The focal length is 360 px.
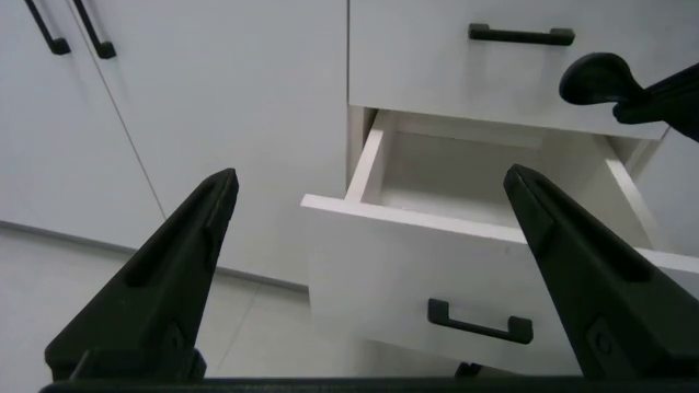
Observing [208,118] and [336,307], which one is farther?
[208,118]

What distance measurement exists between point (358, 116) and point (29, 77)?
540mm

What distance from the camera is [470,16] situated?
38.7 cm

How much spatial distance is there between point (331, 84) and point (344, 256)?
0.233m

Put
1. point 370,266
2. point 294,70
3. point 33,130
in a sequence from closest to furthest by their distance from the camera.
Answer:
point 370,266, point 294,70, point 33,130

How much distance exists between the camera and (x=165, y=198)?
0.675m

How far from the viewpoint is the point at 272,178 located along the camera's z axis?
586 millimetres

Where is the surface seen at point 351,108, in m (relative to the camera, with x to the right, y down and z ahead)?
(0.002, -0.117, 0.484)

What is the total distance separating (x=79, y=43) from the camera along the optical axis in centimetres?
51.4

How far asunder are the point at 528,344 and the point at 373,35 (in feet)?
1.266

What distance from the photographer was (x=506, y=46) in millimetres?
396

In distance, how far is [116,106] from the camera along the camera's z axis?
0.568 meters

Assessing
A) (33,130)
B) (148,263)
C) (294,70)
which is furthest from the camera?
(33,130)

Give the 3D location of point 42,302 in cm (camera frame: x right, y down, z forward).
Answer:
(-71.9, 24.8, 82.8)

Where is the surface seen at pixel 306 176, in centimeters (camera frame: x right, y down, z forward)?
(-6.9, -3.1, 56.7)

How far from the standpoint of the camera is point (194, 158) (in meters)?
0.596

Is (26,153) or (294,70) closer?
(294,70)

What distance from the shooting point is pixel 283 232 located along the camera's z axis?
65.9 centimetres

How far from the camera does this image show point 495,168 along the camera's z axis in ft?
2.135

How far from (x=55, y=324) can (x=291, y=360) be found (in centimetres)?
54.8

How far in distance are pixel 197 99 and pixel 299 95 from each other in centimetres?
16.0

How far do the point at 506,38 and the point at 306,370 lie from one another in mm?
670

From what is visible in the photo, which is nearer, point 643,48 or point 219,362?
point 643,48
